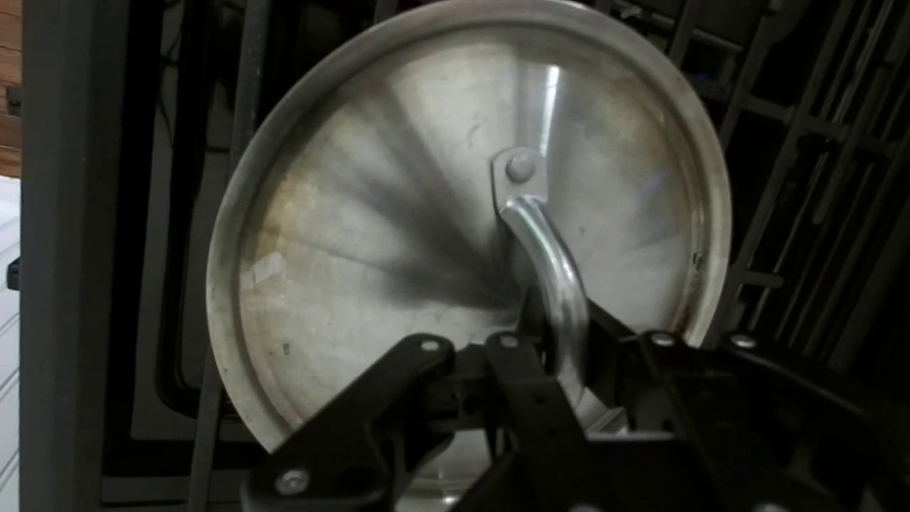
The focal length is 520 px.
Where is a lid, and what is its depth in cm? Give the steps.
Position in the image: (355, 258)
Edges: (209, 262), (715, 136)
Apparent span = √((715 - 209)² + (262 - 136)²) = 521 px
Physical span ≈ 17.6 cm
Depth = focal length × physical span / apparent span = 520 × 17.6 / 521 = 17.6 cm
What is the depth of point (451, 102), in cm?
15.9
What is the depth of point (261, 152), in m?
0.15
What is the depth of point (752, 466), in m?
0.08
